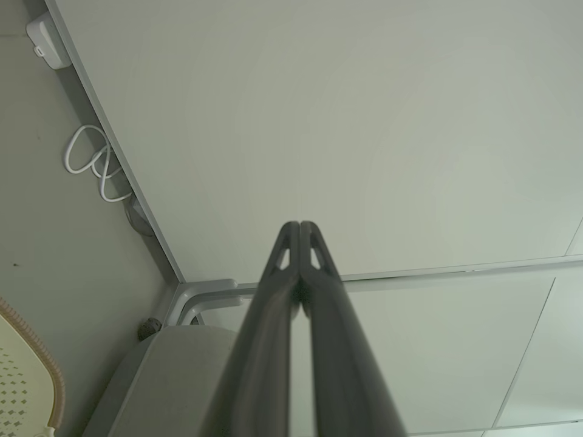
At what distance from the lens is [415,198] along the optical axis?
0.742m

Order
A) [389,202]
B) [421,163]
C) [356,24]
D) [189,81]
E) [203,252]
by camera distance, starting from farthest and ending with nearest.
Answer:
[203,252], [389,202], [421,163], [189,81], [356,24]

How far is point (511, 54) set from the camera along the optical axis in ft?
1.773

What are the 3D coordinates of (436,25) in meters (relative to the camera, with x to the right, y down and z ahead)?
(0.275, -0.367, 0.525)

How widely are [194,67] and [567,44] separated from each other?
743mm

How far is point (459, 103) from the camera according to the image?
23.74 inches

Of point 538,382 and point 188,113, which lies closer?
point 188,113

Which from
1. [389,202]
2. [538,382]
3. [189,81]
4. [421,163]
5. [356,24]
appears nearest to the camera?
[356,24]

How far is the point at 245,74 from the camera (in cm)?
59.9

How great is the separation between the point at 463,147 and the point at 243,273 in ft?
2.274

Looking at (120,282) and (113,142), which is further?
(120,282)

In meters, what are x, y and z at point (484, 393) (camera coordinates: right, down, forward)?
(0.817, 0.746, 1.207)

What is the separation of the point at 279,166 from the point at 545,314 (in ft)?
3.259

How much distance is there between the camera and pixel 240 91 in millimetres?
620

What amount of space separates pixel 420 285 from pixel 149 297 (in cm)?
81.5

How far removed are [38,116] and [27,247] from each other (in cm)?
26.2

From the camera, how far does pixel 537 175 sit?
0.681 m

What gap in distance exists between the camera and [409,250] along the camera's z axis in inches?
33.09

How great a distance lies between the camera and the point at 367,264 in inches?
34.70

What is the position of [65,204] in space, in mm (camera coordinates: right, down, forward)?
(-477, -29, 637)

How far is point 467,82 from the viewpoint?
0.578 metres

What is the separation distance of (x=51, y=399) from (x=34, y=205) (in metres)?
0.354

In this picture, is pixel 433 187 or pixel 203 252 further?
pixel 203 252
